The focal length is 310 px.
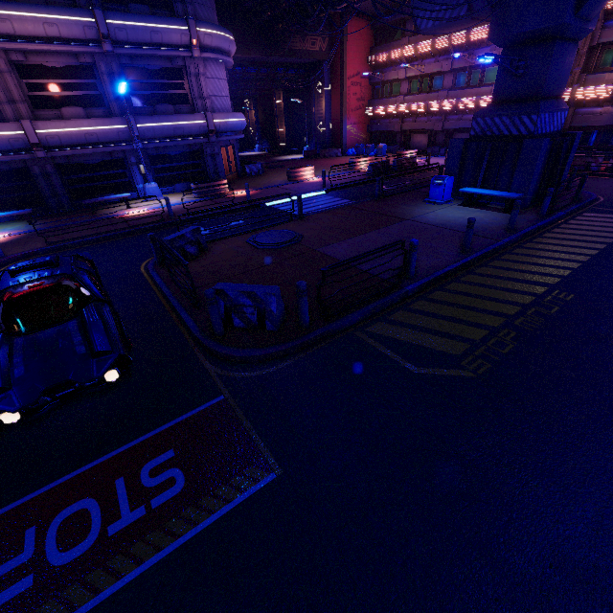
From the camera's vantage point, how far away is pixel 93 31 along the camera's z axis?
1591 centimetres

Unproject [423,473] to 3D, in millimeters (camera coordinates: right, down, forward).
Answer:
(1549, 2207, 4047)

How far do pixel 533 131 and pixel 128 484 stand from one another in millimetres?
17284

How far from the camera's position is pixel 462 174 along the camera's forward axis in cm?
1505

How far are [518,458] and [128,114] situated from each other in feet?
76.1

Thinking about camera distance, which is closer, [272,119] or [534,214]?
[534,214]

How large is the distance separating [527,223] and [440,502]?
39.0 feet

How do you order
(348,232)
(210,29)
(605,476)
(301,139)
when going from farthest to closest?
1. (301,139)
2. (210,29)
3. (348,232)
4. (605,476)

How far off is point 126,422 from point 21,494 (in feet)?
4.64

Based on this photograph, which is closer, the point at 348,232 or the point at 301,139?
the point at 348,232

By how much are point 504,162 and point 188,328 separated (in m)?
14.7

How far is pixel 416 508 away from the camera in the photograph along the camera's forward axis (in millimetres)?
3699

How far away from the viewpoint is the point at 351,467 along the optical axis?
4.17 m

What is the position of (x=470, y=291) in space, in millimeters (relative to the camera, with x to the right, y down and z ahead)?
(4287, -387, 8000)

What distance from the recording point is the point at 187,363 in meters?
6.23

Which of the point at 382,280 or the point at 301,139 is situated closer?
the point at 382,280

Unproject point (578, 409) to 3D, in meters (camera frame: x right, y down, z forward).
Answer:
(4.20, 1.59, 4.75)

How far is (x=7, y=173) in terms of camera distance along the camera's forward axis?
16938mm

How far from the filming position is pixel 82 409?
17.5 ft

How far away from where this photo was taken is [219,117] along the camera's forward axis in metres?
21.0

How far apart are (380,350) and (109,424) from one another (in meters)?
5.00

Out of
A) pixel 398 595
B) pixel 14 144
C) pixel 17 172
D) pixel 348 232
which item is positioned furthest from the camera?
pixel 17 172

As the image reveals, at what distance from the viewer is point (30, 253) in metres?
12.5
